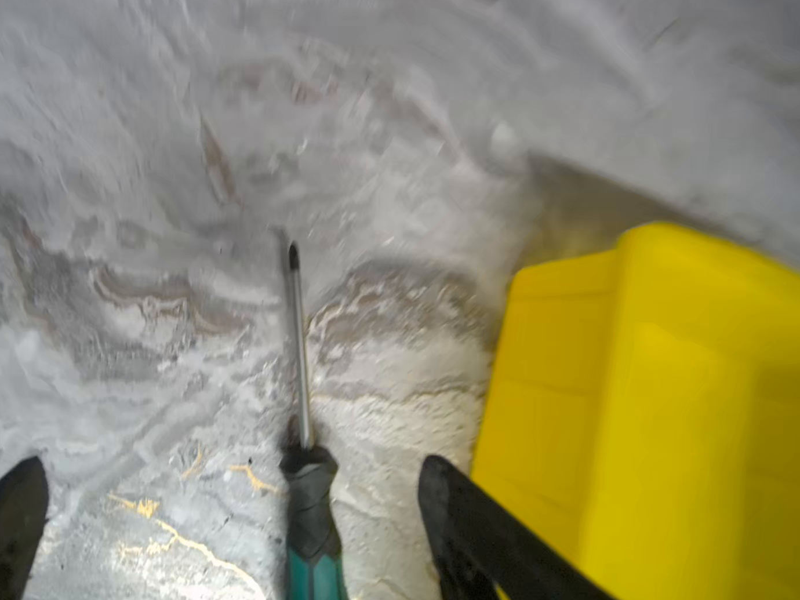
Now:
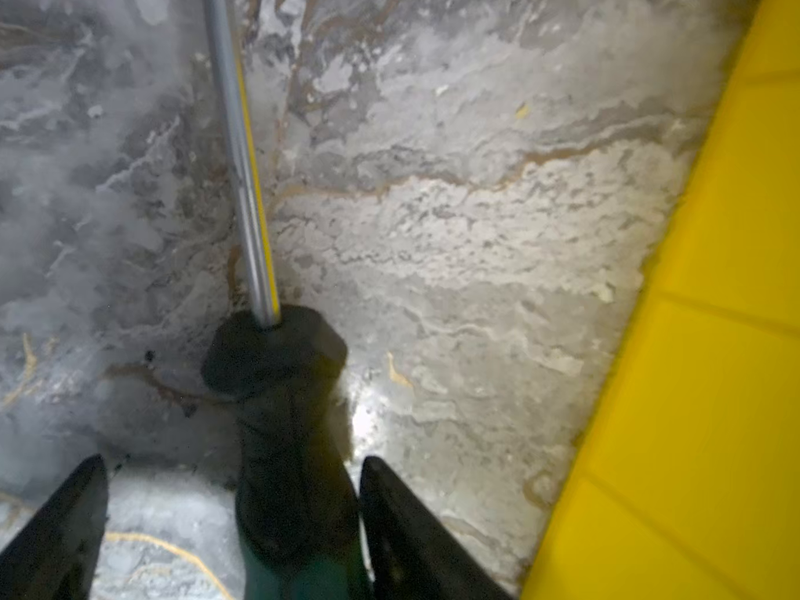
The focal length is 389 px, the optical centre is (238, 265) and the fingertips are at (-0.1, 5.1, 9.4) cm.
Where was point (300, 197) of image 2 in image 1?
[321, 397]
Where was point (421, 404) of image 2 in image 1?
[372, 507]
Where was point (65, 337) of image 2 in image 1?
[215, 446]
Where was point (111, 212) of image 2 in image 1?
[244, 393]
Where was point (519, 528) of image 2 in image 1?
[427, 596]
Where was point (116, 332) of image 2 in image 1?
[237, 447]
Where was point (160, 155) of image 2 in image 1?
[267, 372]
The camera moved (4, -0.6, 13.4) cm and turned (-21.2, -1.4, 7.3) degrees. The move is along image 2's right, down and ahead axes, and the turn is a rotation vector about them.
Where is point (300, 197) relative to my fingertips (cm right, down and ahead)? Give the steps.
Same point in image 1: (321, 397)
Lens distortion: small, but non-square pixels can throw off triangulation
Depth by eye ≈ 8.8 cm
Right of the camera = (x - centre x) * depth / focal length = (300 - 238) * 8.8 / 389 = 1.4 cm
Down from the camera = (y - centre y) * depth / focal length = (197 - 265) * 8.8 / 389 = -1.5 cm
From the fingertips = (right, down, depth) - fingertips = (1.4, -1.5, 8.8) - (-0.1, 5.1, 9.4) = (1.5, -6.6, -0.6) cm
Between the fingers? no
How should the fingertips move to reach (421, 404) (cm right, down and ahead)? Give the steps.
Same point in image 1: (372, 507)
Lens distortion: small, but non-square pixels can throw off triangulation
Depth by eye ≈ 10.0 cm
Right of the camera ≈ 4.7 cm
Down from the camera ≈ 3.3 cm
From the fingertips = (right, down, depth) - fingertips = (4.7, 3.3, 10.0) - (-0.1, 5.1, 9.4) = (4.8, -1.8, 0.6) cm
Between the fingers? maybe
